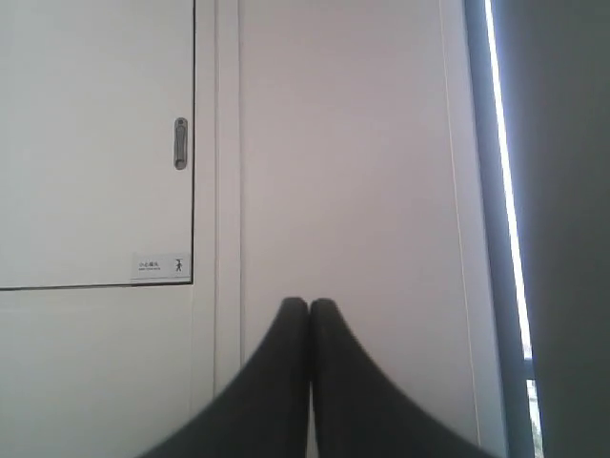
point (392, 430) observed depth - 6.4cm
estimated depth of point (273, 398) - 7.5cm
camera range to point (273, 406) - 7.2cm
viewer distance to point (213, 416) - 6.9cm
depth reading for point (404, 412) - 7.0cm
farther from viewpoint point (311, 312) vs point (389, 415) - point (311, 312)
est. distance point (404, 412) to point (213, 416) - 2.8cm
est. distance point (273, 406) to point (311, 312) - 4.0cm
